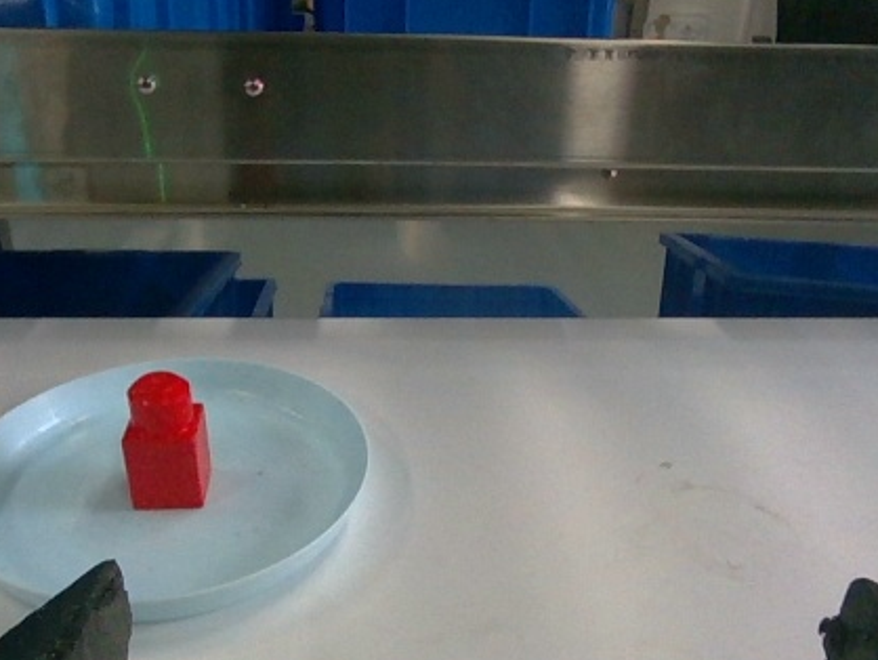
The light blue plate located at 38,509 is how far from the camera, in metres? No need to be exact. Approximately 0.37 m.
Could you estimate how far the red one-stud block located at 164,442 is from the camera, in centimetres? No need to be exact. About 36 cm.
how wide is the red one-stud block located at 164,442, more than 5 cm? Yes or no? No
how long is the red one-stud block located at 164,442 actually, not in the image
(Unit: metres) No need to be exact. It's 0.06 m long.
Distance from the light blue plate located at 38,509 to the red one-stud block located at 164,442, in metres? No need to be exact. I'd say 0.07 m.
